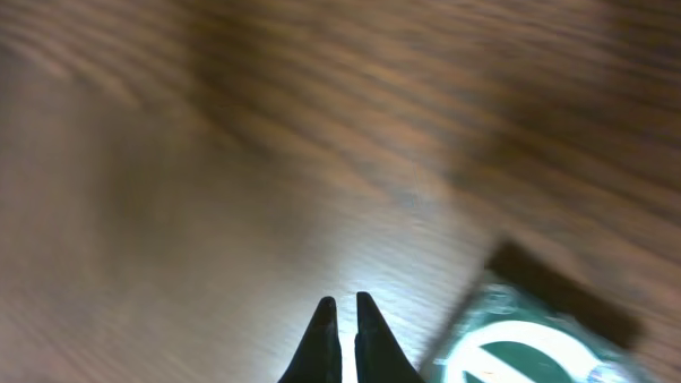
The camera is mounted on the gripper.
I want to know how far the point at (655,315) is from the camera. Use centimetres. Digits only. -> 14.4
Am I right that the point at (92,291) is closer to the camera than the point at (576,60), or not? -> No
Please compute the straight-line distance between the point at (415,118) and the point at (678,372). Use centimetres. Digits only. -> 14.4
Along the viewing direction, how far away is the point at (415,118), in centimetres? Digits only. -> 17.0
